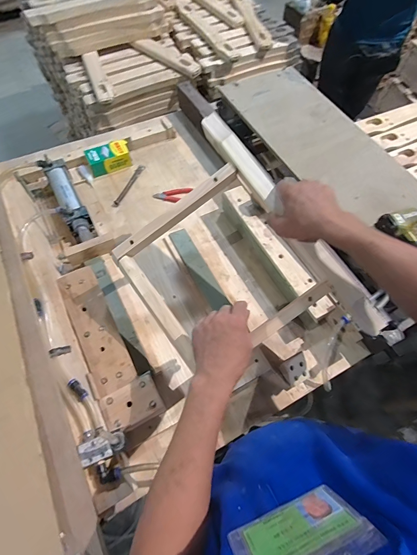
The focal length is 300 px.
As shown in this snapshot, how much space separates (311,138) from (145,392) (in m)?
0.755

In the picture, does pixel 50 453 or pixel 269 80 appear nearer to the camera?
pixel 50 453

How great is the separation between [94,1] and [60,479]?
1551mm

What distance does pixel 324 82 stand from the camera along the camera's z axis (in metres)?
1.523

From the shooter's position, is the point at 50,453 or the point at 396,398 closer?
the point at 50,453

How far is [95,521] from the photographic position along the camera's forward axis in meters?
0.414

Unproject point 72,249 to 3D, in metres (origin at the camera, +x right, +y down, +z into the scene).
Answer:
(-0.319, -0.065, 0.707)

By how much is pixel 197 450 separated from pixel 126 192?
0.727 metres

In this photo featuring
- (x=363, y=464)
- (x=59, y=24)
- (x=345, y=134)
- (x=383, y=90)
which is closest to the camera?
(x=363, y=464)

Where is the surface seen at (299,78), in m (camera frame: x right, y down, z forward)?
(0.287, -0.632, 0.957)

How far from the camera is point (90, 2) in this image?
3.780 feet

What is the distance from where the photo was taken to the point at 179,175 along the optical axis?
0.916 meters

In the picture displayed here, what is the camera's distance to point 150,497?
33.9 cm

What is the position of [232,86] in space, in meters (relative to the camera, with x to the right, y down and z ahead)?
(0.074, -0.592, 0.931)

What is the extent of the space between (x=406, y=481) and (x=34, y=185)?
98.9cm

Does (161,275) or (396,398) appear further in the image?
(396,398)

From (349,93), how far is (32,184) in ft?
5.065

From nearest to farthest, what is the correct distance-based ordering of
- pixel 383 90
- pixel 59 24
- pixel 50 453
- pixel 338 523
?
pixel 338 523 < pixel 50 453 < pixel 59 24 < pixel 383 90

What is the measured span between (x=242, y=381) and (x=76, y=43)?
141.4cm

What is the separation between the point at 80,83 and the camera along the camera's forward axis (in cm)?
120.9

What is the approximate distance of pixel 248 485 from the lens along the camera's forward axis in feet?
1.125

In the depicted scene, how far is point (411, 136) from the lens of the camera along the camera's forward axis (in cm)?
90.5

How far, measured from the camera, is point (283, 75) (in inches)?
37.59
